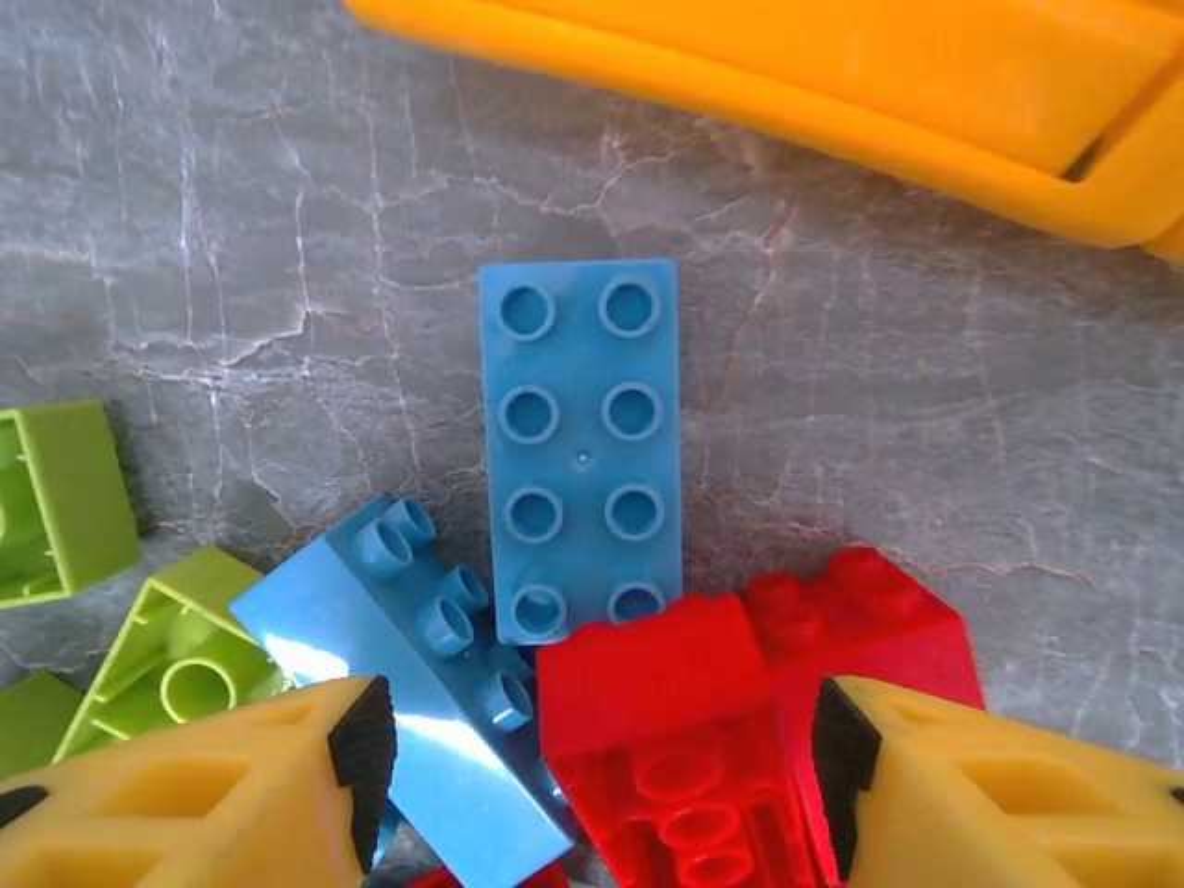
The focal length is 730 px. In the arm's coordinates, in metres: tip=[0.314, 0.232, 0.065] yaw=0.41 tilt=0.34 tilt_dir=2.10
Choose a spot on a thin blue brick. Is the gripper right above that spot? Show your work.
Thin blue brick: pixel (435, 687)
Where the gripper would land: (604, 683)
Error right in the picture ≈ -0.027 m
Error up in the picture ≈ -0.004 m
Picture right, in the arm's axes = (cos(yaw), sin(yaw)) = (cos(0.41), sin(0.41)) = (0.917, 0.399)
Picture up, in the arm's axes = (-sin(yaw), cos(yaw)) = (-0.399, 0.917)
Move = error right × picture right + error up × picture up = -0.027 × (0.917, 0.399) + (-0.004) × (-0.399, 0.917) = (-0.023, -0.014) m
Target = tip + move = (0.314, 0.232) + (-0.023, -0.014) = (0.291, 0.218) m
Length of the move = √((-0.023)² + (-0.014)²) = 0.027 m
Lined up (within 0.02 m)? 0.027 ≥ 0.02, so no
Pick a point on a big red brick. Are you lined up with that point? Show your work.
Big red brick: pixel (685, 724)
Where the gripper would land: (604, 683)
Error right in the picture ≈ 0.010 m
Error up in the picture ≈ -0.003 m
Picture right, in the arm's axes = (cos(yaw), sin(yaw)) = (cos(0.41), sin(0.41)) = (0.917, 0.399)
Picture up, in the arm's axes = (-sin(yaw), cos(yaw)) = (-0.399, 0.917)
Move = error right × picture right + error up × picture up = 0.010 × (0.917, 0.399) + (-0.003) × (-0.399, 0.917) = (0.010, 0.001) m
Target = tip + move = (0.314, 0.232) + (0.010, 0.001) = (0.324, 0.233) m
Length of the move = √(0.010² + 0.001²) = 0.010 m
Lined up (within 0.02 m)? 0.010 < 0.02, so yes
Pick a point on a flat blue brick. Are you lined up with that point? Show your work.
Flat blue brick: pixel (578, 450)
Where the gripper would land: (604, 683)
Error right in the picture ≈ -0.005 m
Error up in the picture ≈ 0.031 m
Picture right, in the arm's axes = (cos(yaw), sin(yaw)) = (cos(0.41), sin(0.41)) = (0.917, 0.399)
Picture up, in the arm's axes = (-sin(yaw), cos(yaw)) = (-0.399, 0.917)
Move = error right × picture right + error up × picture up = -0.005 × (0.917, 0.399) + 0.031 × (-0.399, 0.917) = (-0.017, 0.026) m
Target = tip + move = (0.314, 0.232) + (-0.017, 0.026) = (0.297, 0.258) m
Length of the move = √((-0.017)² + 0.026²) = 0.031 m
Lined up (within 0.02 m)? 0.031 ≥ 0.02, so no
